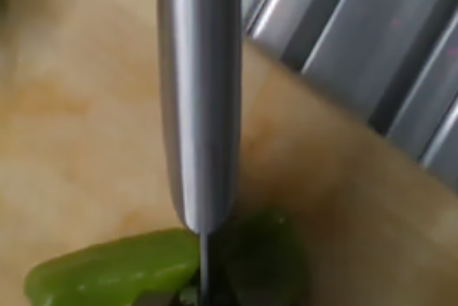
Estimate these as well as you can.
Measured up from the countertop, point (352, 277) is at 0.7 inches.
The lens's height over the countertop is 11.3 inches.
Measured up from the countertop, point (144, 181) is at 0.8 inches.
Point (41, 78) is 0.8 inches above the countertop.
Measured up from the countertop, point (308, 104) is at 0.7 inches.
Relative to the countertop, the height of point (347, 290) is 0.7 inches.
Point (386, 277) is 0.7 inches above the countertop.
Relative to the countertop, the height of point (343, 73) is 0.0 inches.
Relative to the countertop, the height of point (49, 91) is 0.8 inches.
